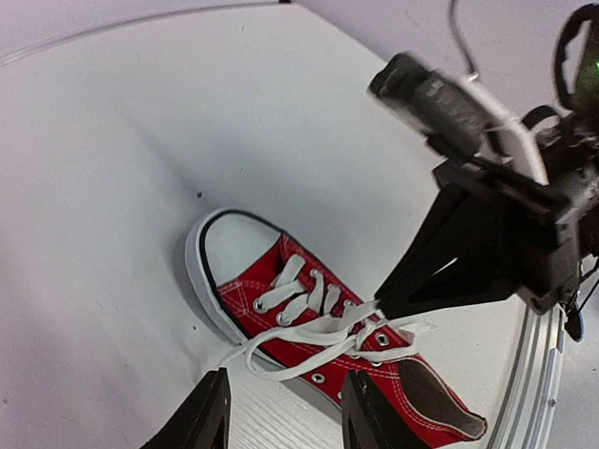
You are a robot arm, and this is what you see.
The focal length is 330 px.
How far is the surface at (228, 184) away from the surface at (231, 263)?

~111 millimeters

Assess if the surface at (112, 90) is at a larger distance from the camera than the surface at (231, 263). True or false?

true

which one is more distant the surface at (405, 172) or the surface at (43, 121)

I think the surface at (405, 172).

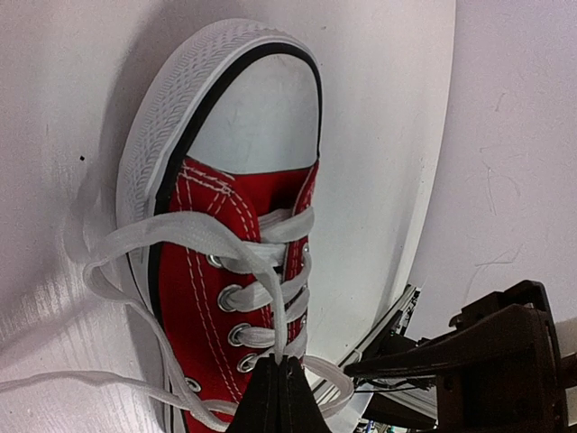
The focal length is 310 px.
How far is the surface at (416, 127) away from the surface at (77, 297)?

~410 millimeters

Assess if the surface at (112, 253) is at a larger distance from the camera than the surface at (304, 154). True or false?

false

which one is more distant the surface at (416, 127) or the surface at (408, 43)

I think the surface at (416, 127).

